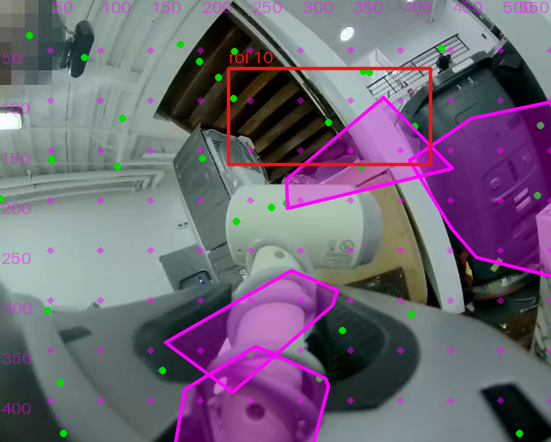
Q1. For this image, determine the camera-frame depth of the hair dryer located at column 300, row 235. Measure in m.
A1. 0.12 metres

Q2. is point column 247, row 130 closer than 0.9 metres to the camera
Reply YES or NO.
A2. NO

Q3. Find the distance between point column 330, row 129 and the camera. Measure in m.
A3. 1.95 metres

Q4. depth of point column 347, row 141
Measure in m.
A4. 2.07 metres

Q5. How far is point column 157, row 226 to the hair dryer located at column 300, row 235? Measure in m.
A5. 2.87 metres

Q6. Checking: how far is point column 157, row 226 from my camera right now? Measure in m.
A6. 2.33 metres

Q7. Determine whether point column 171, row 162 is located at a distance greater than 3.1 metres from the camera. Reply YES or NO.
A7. NO

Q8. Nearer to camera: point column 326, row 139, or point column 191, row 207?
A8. point column 191, row 207

